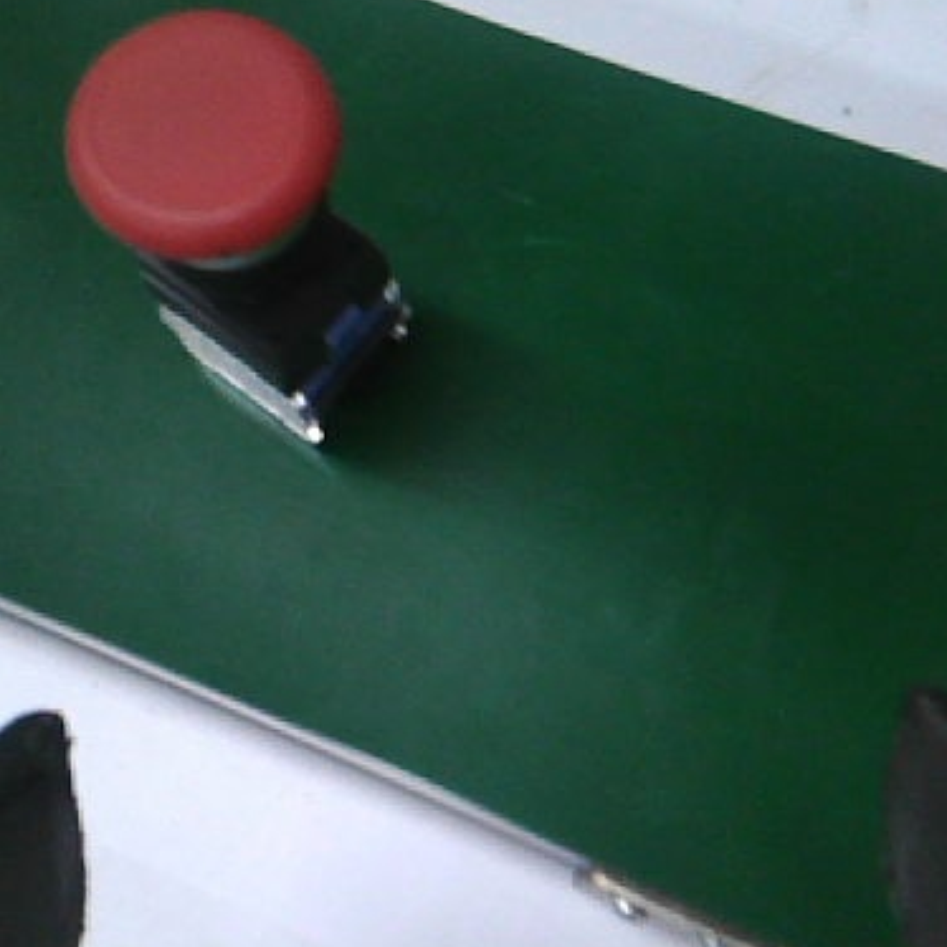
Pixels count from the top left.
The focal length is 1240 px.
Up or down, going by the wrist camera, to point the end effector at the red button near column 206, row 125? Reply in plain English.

Camera frame says up.

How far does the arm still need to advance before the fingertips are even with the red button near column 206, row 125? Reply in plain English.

That'd be 7.3 centimeters.

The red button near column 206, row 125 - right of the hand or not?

no

